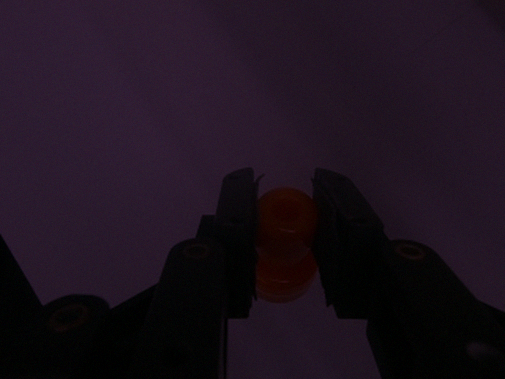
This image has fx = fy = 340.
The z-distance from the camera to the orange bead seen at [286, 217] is 96 mm.
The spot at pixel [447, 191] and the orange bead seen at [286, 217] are 97 mm apart.
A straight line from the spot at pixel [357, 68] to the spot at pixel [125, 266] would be 145 mm long.
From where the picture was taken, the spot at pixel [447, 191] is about 153 mm away.
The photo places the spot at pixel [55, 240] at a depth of 168 mm.
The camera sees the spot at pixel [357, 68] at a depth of 162 mm.
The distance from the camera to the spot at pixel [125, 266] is 164 mm.
